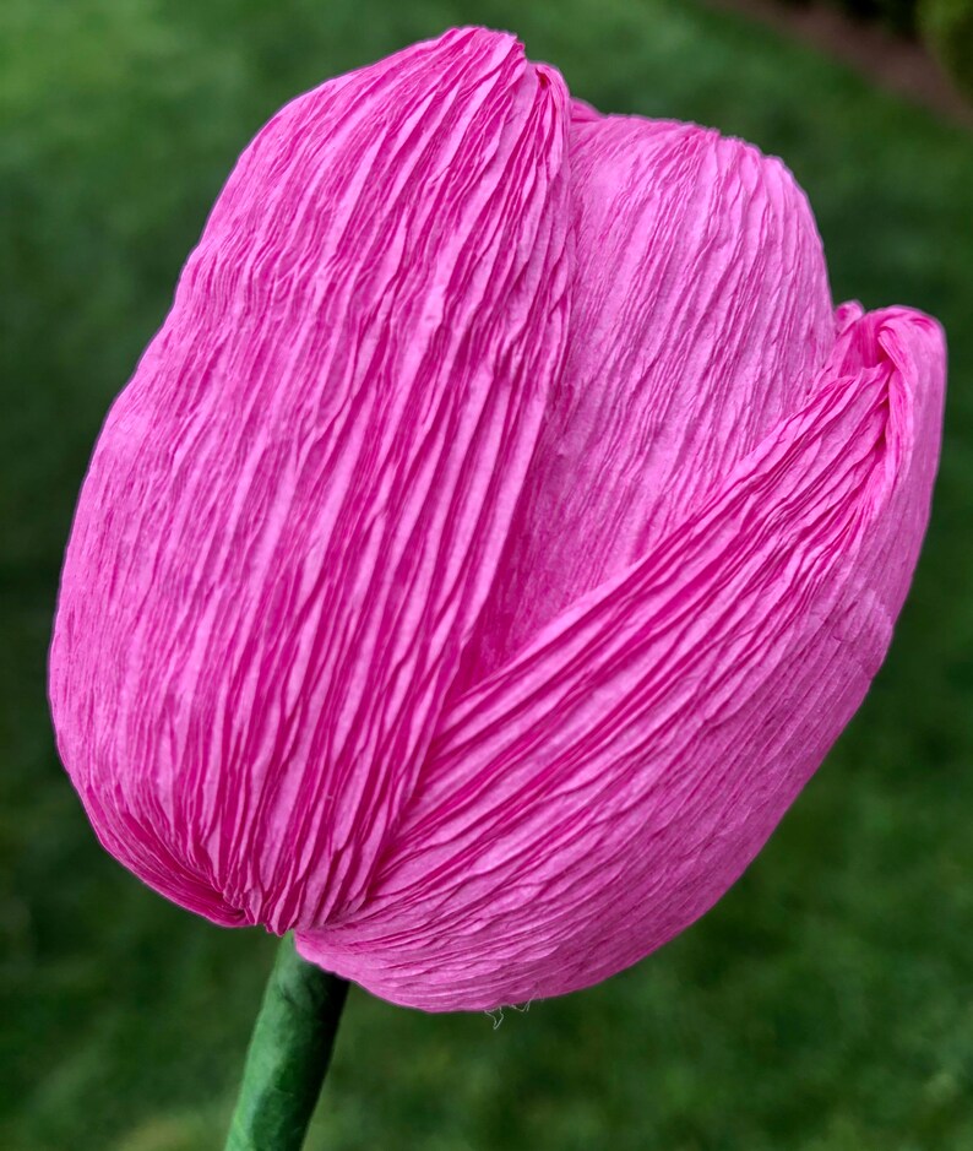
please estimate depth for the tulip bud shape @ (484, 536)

Its depth is about 12.8 centimeters.

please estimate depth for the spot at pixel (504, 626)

Its depth is about 13.0 centimeters.

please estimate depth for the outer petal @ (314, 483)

Its depth is about 12.6 centimeters.

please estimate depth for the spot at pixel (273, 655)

Its depth is about 12.6 centimeters.

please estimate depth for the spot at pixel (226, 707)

Its depth is about 12.6 centimeters.

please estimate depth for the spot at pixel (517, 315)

Its depth is about 12.9 centimeters.

